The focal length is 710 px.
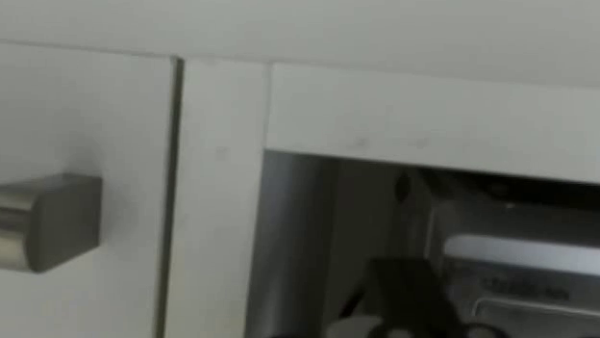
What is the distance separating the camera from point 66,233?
14.1 centimetres

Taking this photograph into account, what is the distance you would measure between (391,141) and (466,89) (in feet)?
0.058

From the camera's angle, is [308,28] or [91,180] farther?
[308,28]

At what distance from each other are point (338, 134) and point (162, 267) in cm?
5.0

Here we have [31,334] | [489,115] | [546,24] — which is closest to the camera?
[489,115]

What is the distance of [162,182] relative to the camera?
15.5 cm

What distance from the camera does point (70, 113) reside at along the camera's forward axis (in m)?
0.157

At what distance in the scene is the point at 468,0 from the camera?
0.495m

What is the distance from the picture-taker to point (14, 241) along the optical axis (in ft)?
0.407

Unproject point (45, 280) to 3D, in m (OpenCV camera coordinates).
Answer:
(-0.059, 0.026, 0.161)

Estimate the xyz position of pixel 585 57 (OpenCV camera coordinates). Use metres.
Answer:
(0.191, -0.074, 0.492)

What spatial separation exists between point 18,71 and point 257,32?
0.364 m

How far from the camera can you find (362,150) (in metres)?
0.147

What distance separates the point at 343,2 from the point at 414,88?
37.3cm

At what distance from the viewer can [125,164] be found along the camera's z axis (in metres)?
0.156

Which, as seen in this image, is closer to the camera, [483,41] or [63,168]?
[63,168]

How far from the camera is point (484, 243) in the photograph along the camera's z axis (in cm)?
15.6

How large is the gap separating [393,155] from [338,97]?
16 mm

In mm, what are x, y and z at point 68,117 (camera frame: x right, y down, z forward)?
(-52, -12, 157)

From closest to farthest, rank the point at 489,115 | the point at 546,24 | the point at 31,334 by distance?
the point at 489,115 < the point at 31,334 < the point at 546,24

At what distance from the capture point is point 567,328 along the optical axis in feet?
0.510

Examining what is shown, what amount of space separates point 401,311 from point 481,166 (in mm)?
33

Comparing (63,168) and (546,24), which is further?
(546,24)
